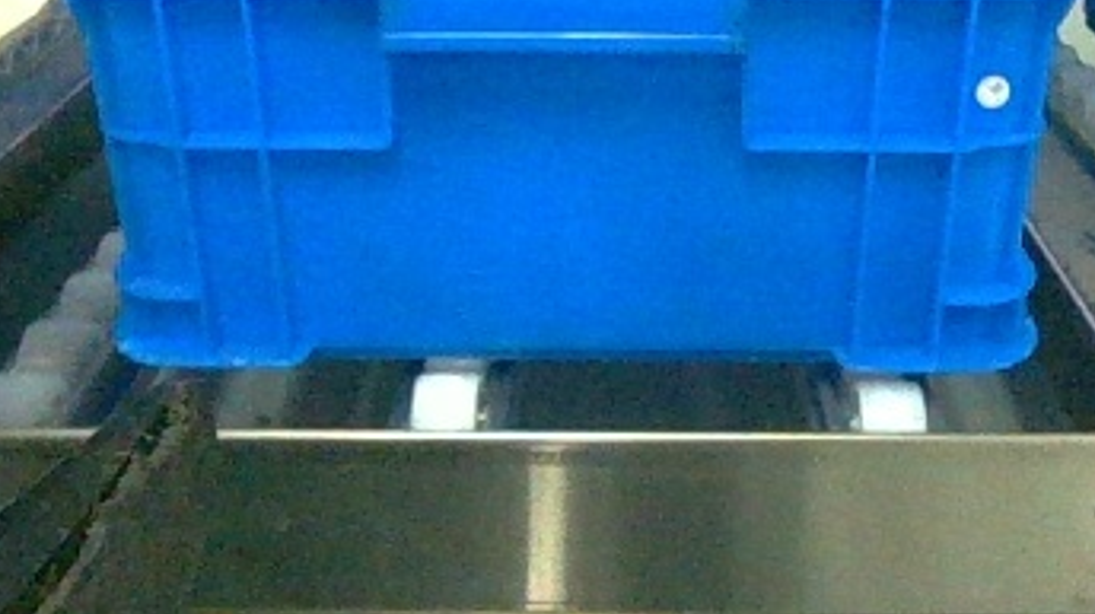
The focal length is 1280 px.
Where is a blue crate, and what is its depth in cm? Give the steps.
Location: (574, 87)
Endpoints: (83, 30), (1053, 38)
Size in pixels = sqrt((1053 - 83)**2 + (38 - 30)**2) = 970 px
Real size ~ 29.4 cm
Depth = focal length * real size / size in pixels = 1280 * 29.4 / 970 = 38.8 cm
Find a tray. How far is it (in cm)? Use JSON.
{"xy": [574, 214], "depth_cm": 40.7}
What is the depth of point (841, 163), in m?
0.40
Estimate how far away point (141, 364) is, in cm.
46.6
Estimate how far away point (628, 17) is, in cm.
36.6
